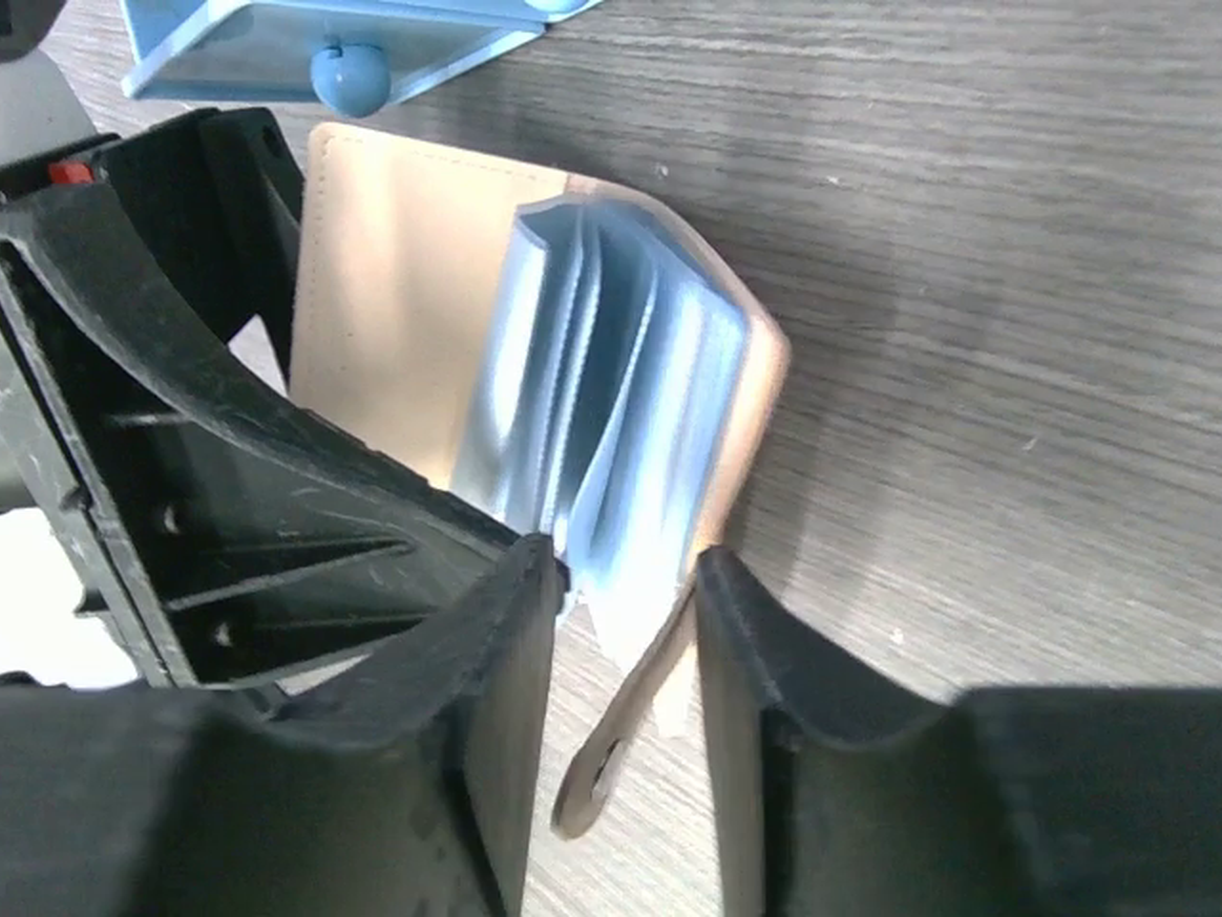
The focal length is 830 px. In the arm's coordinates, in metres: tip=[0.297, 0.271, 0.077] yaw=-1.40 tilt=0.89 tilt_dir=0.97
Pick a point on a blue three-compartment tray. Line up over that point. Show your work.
Blue three-compartment tray: at (358, 56)
Where the gripper would land: (804, 473)
Offset right in the image ≈ -0.104 m
Offset up in the image ≈ 0.095 m
Image right, in the arm's axes = (cos(yaw), sin(yaw)) = (cos(-1.40), sin(-1.40)) = (0.170, -0.985)
Image up, in the arm's axes = (-sin(yaw), cos(yaw)) = (0.985, 0.170)
Move = offset right × image right + offset up × image up = -0.104 × (0.170, -0.985) + 0.095 × (0.985, 0.170) = (0.076, 0.119) m
New position = tip + move = (0.297, 0.271) + (0.076, 0.119) = (0.373, 0.390) m
Length of the move = √(0.076² + 0.119²) = 0.141 m
Already lined up (within 0.02 m)? 0.141 ≥ 0.02, so no
